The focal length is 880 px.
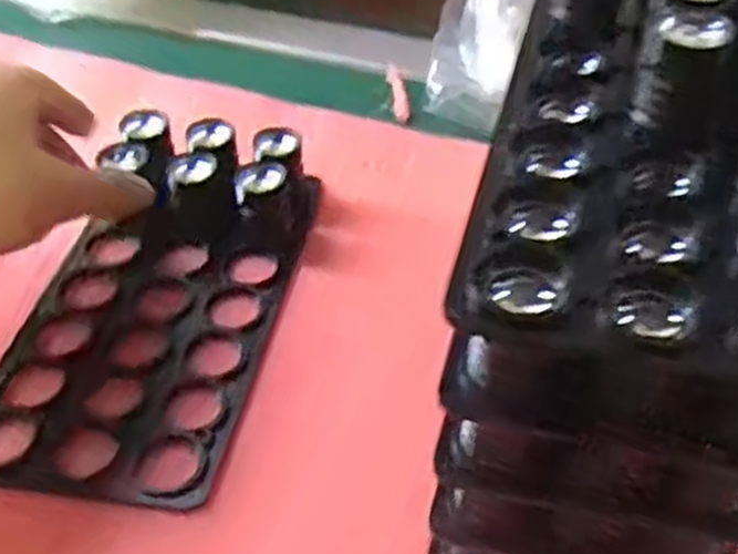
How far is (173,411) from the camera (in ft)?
1.155

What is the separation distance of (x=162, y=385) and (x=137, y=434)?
2.5 cm

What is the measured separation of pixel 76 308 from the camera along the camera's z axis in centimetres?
38.7

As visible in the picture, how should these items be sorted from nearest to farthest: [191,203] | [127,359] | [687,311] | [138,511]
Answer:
[687,311] → [138,511] → [127,359] → [191,203]

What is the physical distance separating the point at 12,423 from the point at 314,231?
157mm

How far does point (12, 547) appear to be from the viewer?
0.318 meters

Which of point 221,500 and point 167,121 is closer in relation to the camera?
point 221,500

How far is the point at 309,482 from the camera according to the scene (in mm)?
335

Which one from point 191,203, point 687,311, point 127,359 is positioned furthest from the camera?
point 191,203

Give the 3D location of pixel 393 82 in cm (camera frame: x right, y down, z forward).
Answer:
(1.6, -11.5, 53.6)

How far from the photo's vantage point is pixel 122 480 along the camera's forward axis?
0.331 meters

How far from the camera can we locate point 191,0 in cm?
60.7

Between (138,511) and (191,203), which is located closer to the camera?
(138,511)

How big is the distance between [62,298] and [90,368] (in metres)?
0.040

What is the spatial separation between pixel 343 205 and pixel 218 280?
0.077 meters

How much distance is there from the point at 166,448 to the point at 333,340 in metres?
0.082

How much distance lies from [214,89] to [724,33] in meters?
0.327

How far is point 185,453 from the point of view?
1.117 feet

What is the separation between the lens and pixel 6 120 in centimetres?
31.8

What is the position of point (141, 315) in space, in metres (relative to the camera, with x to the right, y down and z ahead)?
(-0.095, 0.017, 0.386)

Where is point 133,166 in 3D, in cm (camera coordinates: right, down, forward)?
(-10.4, -4.8, 41.4)

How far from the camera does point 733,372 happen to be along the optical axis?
0.213m

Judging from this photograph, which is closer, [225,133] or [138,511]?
[138,511]
